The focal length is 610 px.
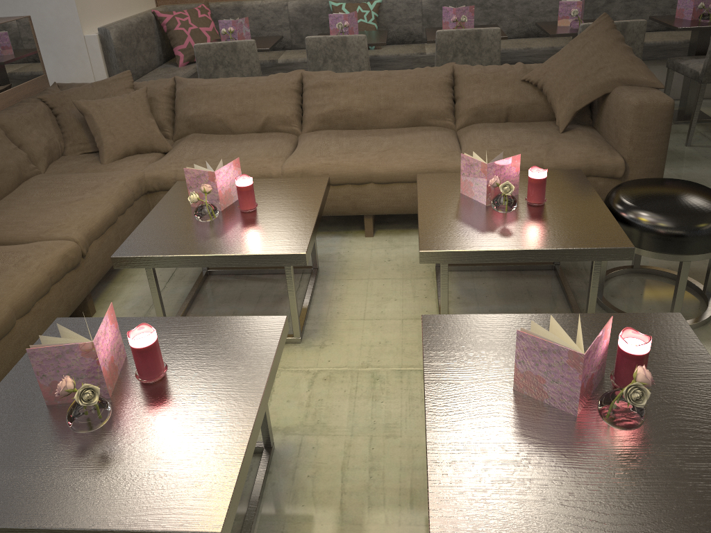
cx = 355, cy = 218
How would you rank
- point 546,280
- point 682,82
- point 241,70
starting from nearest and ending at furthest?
point 546,280 < point 241,70 < point 682,82

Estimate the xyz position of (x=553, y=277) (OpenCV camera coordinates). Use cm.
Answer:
(81, 24, 251)

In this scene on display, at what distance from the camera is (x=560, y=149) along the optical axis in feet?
8.95

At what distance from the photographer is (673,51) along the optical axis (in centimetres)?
440

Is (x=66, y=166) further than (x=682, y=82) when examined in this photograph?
No

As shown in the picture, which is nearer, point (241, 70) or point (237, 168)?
point (237, 168)

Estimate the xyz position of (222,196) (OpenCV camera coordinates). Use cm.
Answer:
(-50, -8, 230)

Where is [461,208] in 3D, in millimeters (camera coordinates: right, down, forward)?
(379, -35, 2197)

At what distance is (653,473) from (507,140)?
6.26 feet

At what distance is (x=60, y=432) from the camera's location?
1.32m

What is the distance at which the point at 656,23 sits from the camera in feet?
15.4

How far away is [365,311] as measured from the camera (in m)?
2.37

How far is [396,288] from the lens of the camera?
8.24 feet

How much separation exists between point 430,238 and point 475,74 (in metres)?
1.37

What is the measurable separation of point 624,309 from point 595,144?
2.65ft

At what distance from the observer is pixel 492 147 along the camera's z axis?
9.10 ft

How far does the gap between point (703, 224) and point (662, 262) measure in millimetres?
619

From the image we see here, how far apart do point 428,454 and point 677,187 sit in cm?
149

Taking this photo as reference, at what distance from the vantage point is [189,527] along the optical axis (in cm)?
109

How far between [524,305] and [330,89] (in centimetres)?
148

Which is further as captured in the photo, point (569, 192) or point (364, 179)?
point (364, 179)

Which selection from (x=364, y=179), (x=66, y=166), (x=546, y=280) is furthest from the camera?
(x=66, y=166)

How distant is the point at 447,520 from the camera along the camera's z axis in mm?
1065
